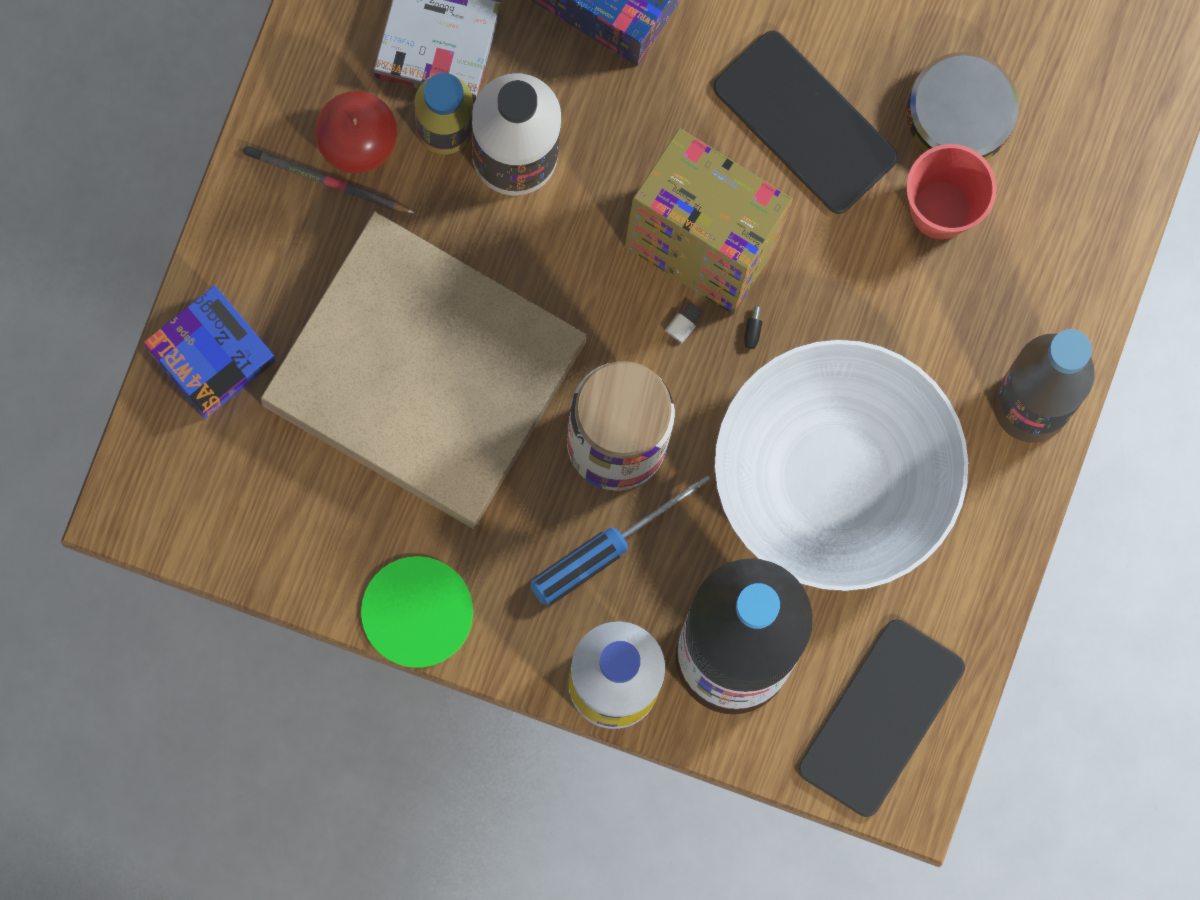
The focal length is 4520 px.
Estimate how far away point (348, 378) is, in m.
3.467
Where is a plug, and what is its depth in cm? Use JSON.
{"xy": [753, 329], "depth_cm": 350.7}
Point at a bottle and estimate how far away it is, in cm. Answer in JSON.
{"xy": [616, 675], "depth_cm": 332.5}
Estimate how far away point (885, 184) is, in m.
3.542
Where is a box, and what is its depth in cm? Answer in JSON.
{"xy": [209, 352], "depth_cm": 347.3}
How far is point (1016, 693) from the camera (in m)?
4.406
